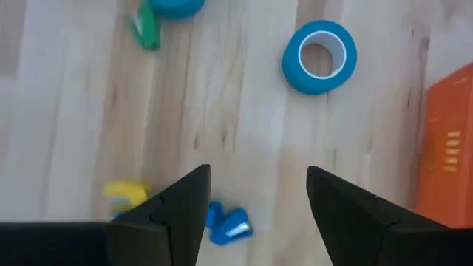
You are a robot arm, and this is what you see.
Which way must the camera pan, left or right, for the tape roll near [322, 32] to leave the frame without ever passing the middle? left
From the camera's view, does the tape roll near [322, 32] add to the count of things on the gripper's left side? no
